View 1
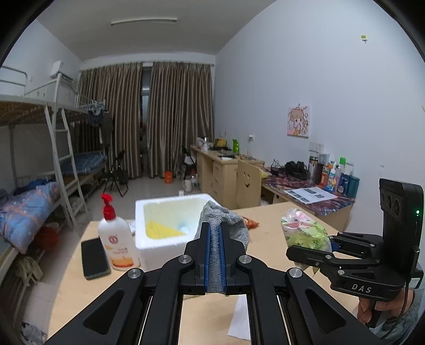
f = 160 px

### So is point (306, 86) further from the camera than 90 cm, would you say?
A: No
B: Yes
B

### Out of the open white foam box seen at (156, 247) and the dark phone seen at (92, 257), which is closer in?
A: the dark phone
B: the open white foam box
B

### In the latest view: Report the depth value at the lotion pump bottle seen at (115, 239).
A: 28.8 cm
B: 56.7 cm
A

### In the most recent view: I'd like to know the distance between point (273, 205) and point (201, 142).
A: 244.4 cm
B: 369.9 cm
A

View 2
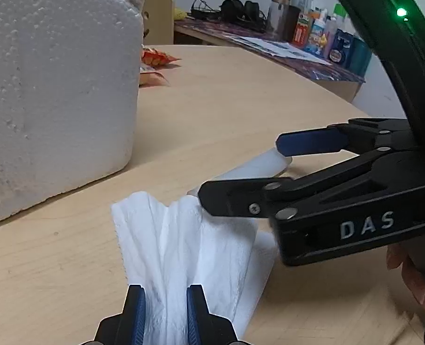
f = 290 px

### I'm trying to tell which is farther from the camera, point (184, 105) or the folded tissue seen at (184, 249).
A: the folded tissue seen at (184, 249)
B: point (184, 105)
B

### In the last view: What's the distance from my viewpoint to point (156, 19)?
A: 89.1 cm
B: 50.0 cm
A

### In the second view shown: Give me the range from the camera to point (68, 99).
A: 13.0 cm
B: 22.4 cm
A

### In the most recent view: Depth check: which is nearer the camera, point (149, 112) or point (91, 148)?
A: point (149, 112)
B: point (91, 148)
B

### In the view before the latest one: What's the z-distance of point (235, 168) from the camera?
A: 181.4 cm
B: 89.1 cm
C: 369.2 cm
A

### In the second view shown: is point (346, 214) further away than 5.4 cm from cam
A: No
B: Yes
B

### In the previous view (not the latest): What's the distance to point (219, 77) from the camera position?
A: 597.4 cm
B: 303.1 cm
B

